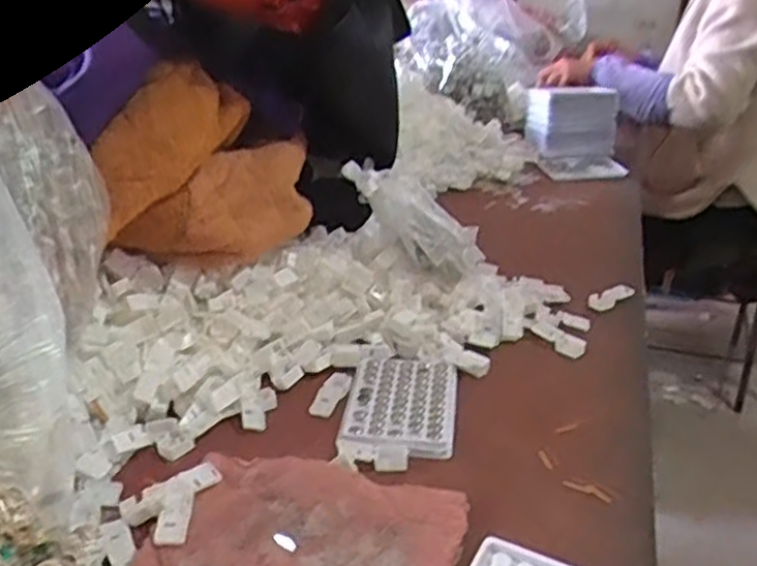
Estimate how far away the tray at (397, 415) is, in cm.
65.6
